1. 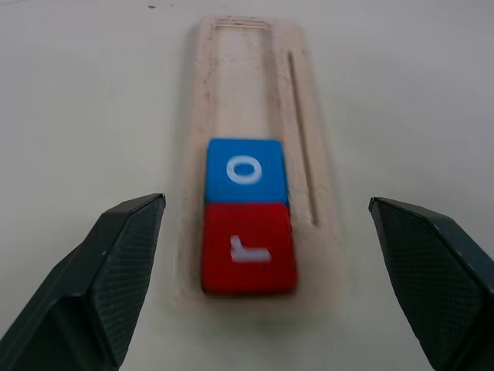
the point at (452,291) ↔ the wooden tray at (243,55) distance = 15 cm
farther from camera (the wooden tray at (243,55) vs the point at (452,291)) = the wooden tray at (243,55)
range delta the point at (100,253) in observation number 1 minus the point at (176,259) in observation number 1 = -5 cm
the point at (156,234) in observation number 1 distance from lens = 9 cm
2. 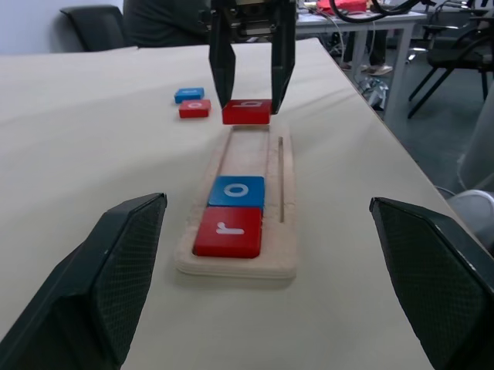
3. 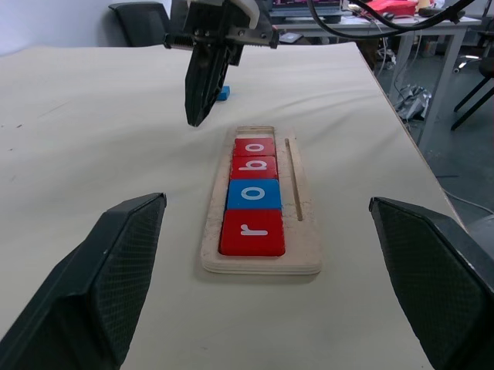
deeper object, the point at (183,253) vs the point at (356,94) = the point at (356,94)
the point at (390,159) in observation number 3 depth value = 24 cm
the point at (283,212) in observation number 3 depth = 19 cm
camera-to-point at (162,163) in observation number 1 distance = 14 cm
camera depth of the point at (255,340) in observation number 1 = 10 cm
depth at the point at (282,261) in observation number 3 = 16 cm
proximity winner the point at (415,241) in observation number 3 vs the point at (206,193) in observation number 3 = the point at (415,241) in observation number 3
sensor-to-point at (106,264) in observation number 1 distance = 6 cm
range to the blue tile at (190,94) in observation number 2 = 35 cm
